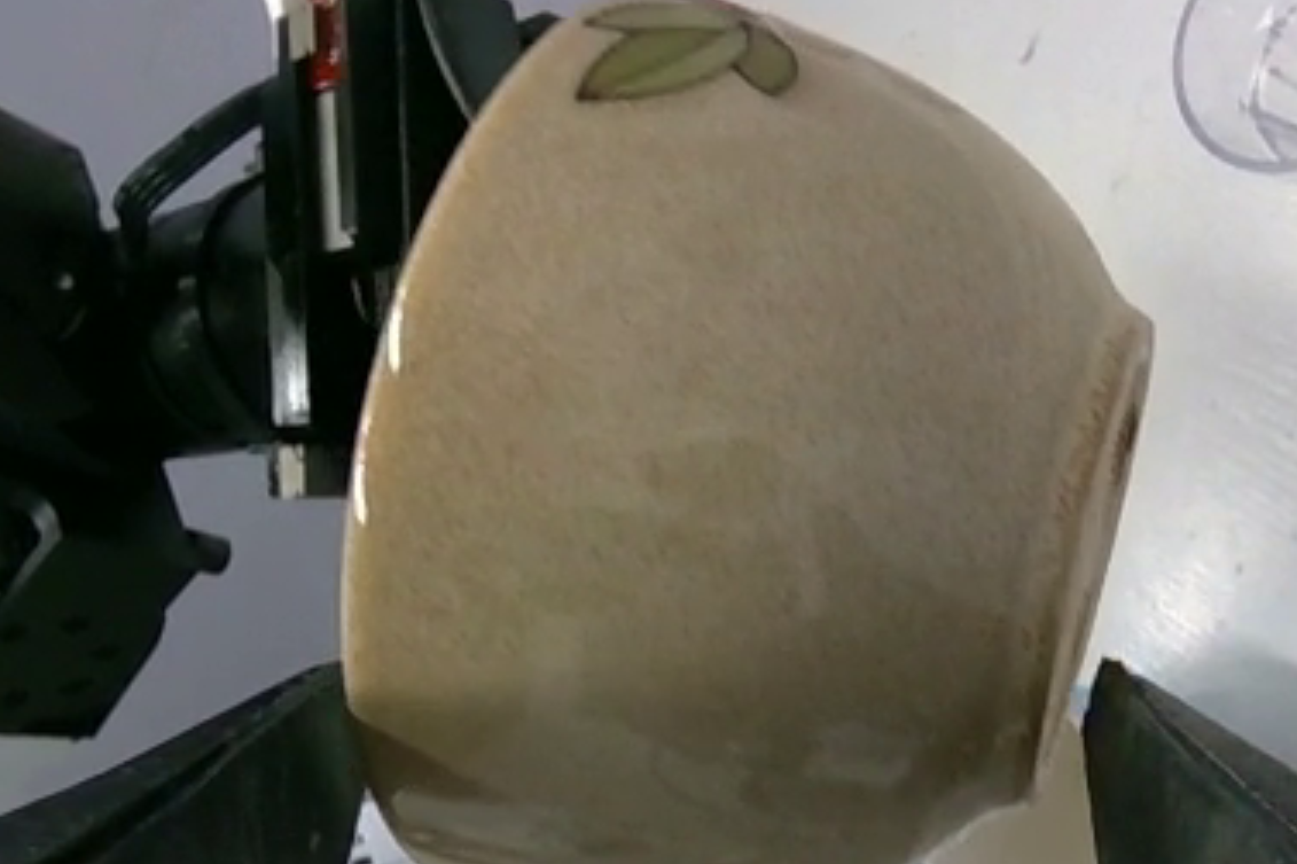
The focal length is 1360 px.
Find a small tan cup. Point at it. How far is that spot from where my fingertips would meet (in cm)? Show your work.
Where the fingertips would meet: pixel (718, 700), depth ≈ 14.9 cm
Small tan cup: pixel (758, 387), depth ≈ 12.4 cm
Ahead = object depth − fingertip depth = 12.4 − 14.9 = -2.5 cm
Right of the fingertips ≈ 0.5 cm
Down from the fingertips ≈ -3.2 cm
Straight-line distance = √(ahead² + right² + down²) = √((-2.5)² + 0.5² + (-3.2)²) = 4.1 cm
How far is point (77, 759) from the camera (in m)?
0.36
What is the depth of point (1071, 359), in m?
0.14
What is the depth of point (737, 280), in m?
0.12
